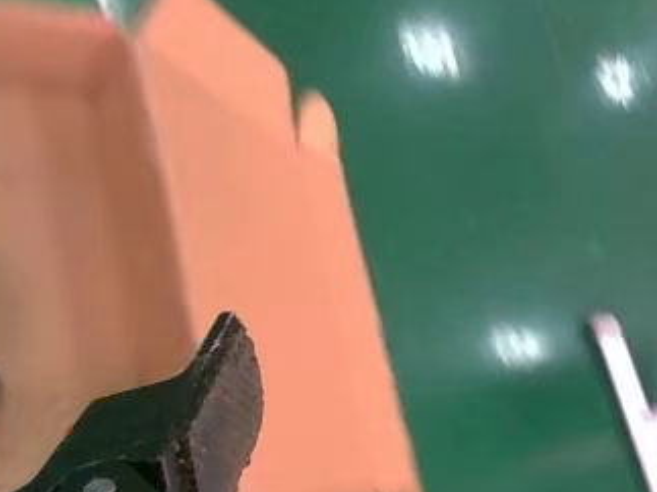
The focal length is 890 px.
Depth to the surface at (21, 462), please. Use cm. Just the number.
42.4
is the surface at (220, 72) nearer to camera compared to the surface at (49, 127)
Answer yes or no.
No.
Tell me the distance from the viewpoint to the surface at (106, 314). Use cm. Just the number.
47.1
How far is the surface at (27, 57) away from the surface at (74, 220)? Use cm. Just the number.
8.4
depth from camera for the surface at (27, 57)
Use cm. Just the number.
48.1
